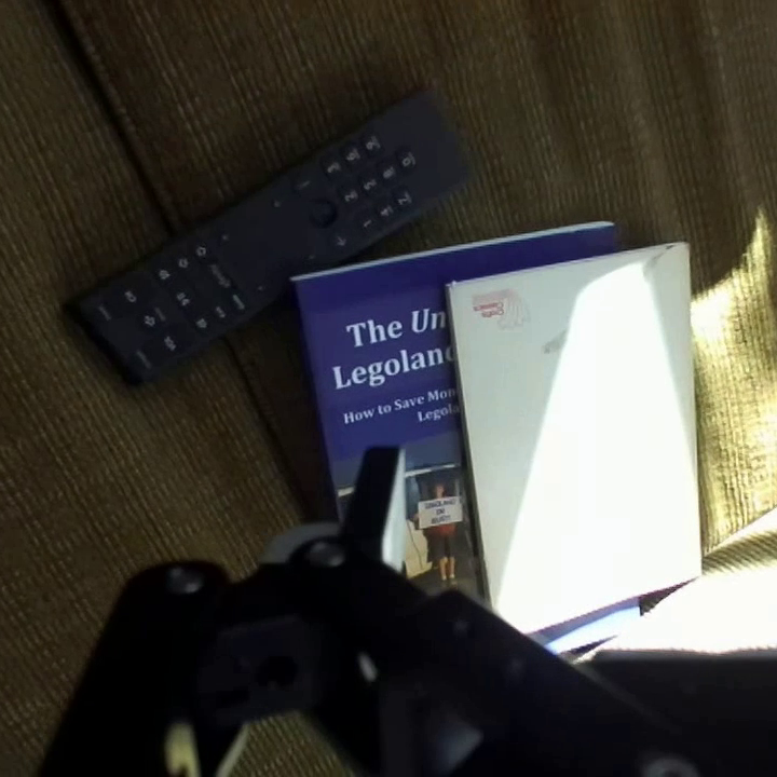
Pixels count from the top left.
1. How much is the width of the black TV remote at x=350, y=195?
Close to 0.038 meters.
2. Say the depth of the white book at x=570, y=330.
Depth: 0.380 meters.
3. From the image, estimate how long the black TV remote at x=350, y=195 really is.
Approximately 0.174 meters.
